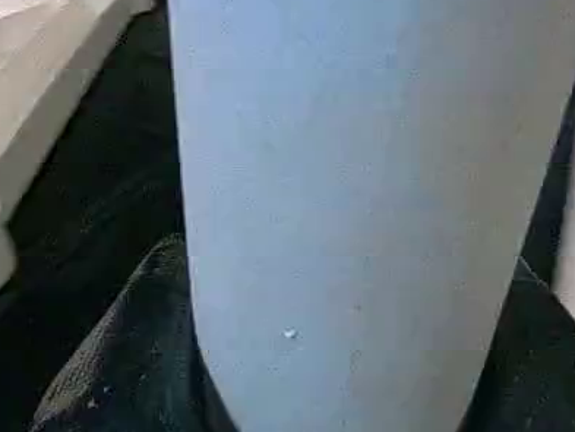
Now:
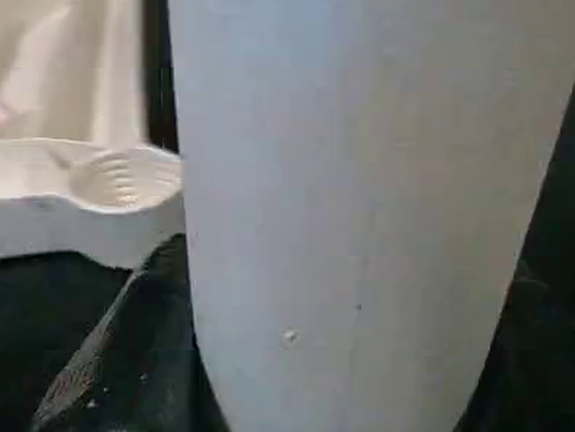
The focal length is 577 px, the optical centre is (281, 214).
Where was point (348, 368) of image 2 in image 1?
moved
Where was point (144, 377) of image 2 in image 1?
on the gripper
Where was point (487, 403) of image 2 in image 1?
on the gripper
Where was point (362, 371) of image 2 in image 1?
moved
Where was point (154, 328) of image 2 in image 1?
on the gripper
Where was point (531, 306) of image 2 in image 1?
on the gripper
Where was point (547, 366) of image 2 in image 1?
on the gripper
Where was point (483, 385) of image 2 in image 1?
on the gripper
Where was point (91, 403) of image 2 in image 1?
on the gripper
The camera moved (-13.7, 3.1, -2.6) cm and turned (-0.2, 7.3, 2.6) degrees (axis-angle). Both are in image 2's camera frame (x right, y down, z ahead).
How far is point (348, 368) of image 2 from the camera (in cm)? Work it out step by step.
Same point in image 1: it moved, so can't triangulate
Estimated depth ≈ 6.2 cm
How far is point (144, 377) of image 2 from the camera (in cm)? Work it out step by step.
Same point in image 1: it moves with the camera, so can't triangulate
Estimated depth ≈ 6.0 cm
